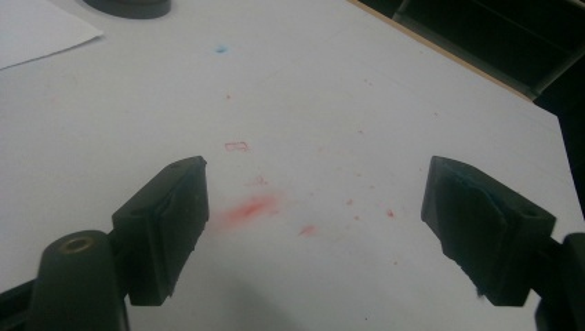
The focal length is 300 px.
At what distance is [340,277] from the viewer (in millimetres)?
145

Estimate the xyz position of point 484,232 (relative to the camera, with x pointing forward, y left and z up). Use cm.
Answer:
(7.3, -4.7, -1.6)

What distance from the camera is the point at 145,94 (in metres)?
0.184

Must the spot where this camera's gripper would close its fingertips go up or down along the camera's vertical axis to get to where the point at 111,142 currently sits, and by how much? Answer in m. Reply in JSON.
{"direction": "up", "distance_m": 0.018}

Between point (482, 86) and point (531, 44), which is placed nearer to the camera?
point (482, 86)

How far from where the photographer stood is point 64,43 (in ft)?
0.622

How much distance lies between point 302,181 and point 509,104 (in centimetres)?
32.8

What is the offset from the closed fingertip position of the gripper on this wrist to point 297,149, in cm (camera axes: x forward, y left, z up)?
(8.2, 0.5, 1.7)

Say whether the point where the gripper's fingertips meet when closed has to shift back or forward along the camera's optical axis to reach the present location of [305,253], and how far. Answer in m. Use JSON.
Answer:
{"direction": "forward", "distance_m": 0.036}

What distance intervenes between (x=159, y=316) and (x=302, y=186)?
0.096 m

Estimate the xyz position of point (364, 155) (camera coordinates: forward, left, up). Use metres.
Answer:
(0.213, -0.052, 0.007)

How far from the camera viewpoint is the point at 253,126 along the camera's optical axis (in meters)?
0.196

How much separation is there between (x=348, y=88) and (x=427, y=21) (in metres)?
1.468

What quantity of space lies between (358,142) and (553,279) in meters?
0.163

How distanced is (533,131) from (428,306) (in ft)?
0.956

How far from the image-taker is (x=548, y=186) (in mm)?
265

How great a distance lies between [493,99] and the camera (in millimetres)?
355

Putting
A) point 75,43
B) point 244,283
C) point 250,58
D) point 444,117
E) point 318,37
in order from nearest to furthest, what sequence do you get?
point 244,283
point 75,43
point 250,58
point 444,117
point 318,37

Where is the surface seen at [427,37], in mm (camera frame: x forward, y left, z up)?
(1484, -672, 634)

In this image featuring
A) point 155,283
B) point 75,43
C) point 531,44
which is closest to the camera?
point 155,283

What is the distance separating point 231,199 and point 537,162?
0.302 meters

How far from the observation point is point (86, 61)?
0.186 metres

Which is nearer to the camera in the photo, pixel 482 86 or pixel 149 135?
pixel 149 135

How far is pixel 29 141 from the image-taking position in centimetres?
14.0

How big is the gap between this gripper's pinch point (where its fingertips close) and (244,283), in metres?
0.056

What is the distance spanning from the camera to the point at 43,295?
1.87 inches

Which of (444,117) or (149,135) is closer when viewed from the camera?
(149,135)
